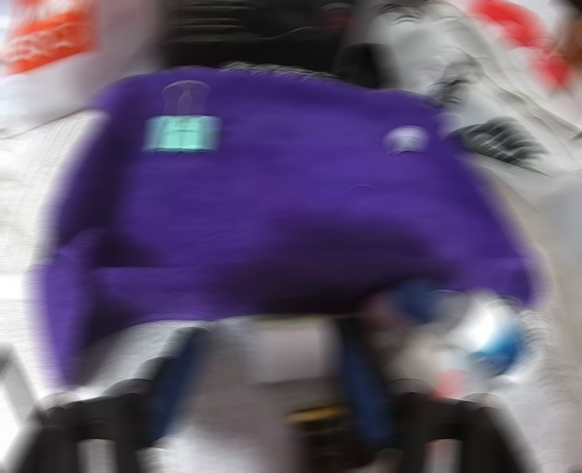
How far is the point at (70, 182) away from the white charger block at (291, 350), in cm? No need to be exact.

14

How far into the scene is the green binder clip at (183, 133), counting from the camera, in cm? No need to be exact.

18

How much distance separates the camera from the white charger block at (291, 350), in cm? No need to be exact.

10

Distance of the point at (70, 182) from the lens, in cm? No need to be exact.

11

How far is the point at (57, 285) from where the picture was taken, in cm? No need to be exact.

8

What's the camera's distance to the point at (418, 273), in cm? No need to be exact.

13

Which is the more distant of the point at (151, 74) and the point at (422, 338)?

point at (151, 74)

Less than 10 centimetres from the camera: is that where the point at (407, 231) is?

No

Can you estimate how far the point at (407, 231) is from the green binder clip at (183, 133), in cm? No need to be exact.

18

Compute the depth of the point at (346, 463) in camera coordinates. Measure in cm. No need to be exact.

9

